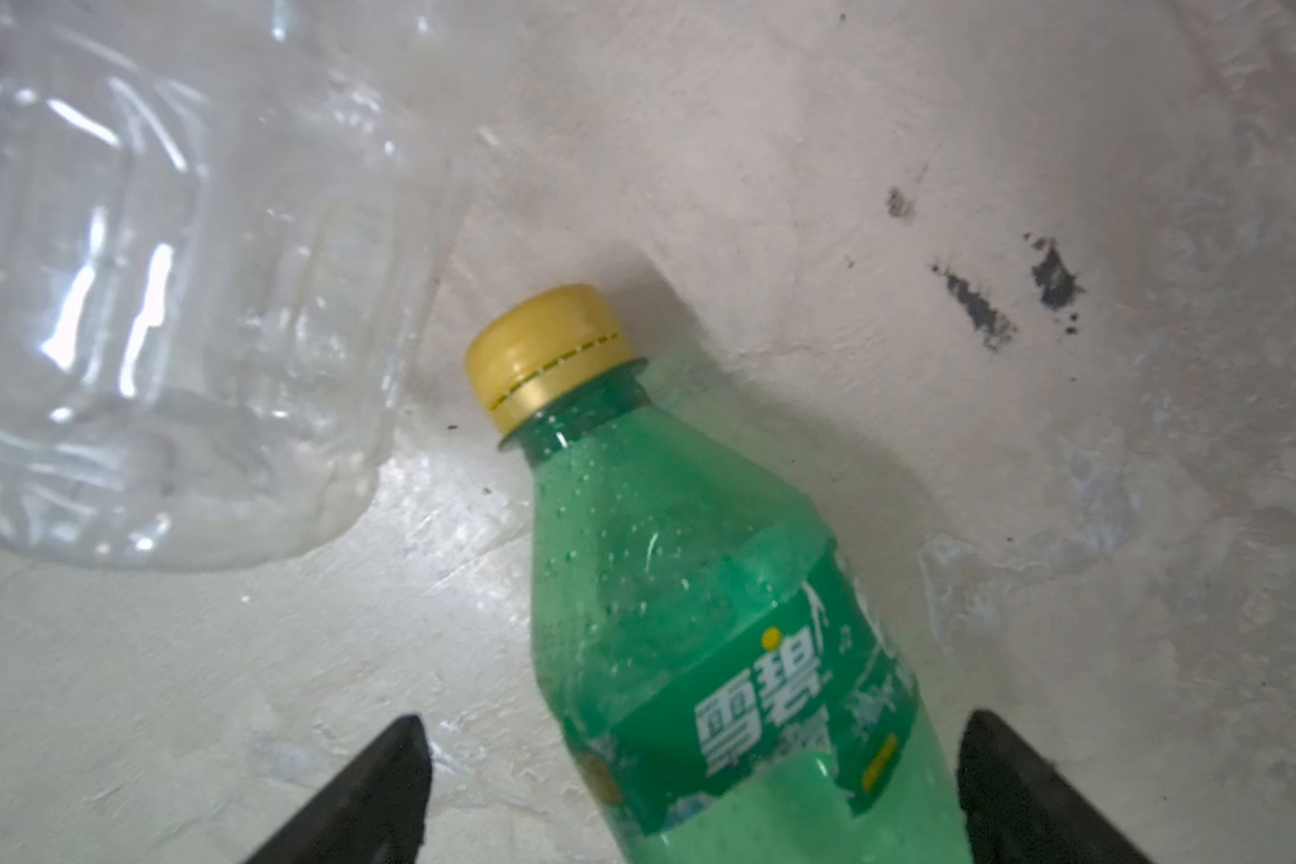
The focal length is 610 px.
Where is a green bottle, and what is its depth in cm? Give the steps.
Position in the image: (730, 691)
Endpoints: (565, 740), (854, 583)
Size in the image = √((854 − 565)² + (740 − 583)²) = 329 px
Physical size ≈ 5.2 cm
Distance from the camera = focal length × physical size / size in the image = 610 × 5.2 / 329 = 9.6 cm
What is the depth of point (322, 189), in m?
0.125
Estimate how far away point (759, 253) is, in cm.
13.1
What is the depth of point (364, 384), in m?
0.132
